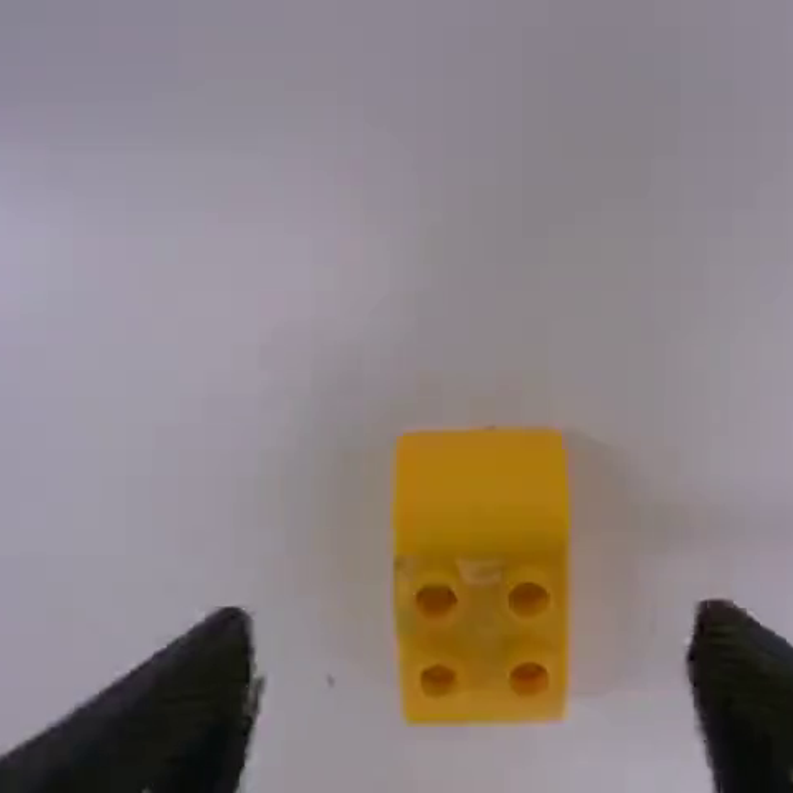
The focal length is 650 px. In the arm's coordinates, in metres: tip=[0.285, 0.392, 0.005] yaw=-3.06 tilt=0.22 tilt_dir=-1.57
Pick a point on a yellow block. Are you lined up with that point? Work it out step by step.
Yellow block: pixel (481, 496)
Spot straight below the gripper: (474, 598)
Gap right in the picture ≈ 0.001 m
Gap up in the picture ≈ 0.016 m
Picture right, in the arm's axes = (cos(yaw), sin(yaw)) = (cos(-3.06), sin(-3.06)) = (-0.997, -0.082)
Picture up, in the arm's axes = (-sin(yaw), cos(yaw)) = (0.082, -0.997)
Move = gap right × picture right + gap up × picture up = 0.001 × (-0.997, -0.082) + 0.016 × (0.082, -0.997) = (0.000, -0.016) m
New position = tip + move = (0.285, 0.392) + (0.000, -0.016) = (0.285, 0.376) m
Distance to move = √(0.000² + (-0.016)²) = 0.016 m
Lined up (within 0.02 m)? 0.016 < 0.02, so yes
